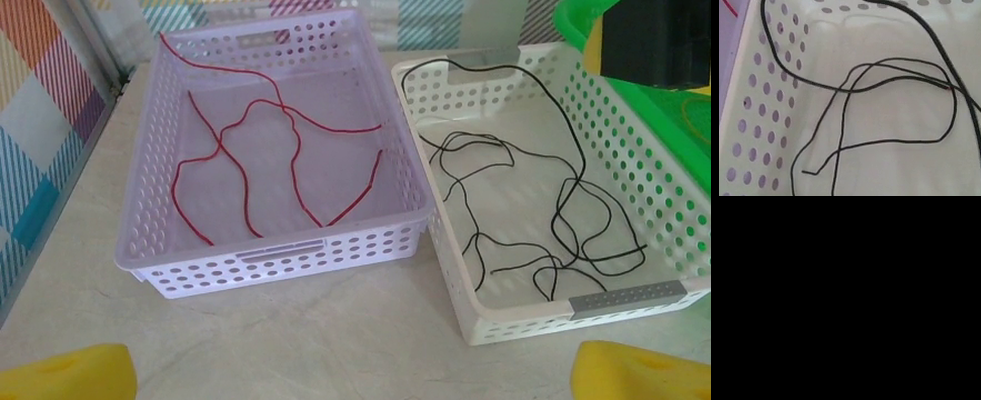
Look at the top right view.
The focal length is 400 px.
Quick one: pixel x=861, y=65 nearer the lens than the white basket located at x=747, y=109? No
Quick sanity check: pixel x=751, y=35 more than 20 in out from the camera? No
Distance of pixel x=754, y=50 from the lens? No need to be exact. 0.25 m
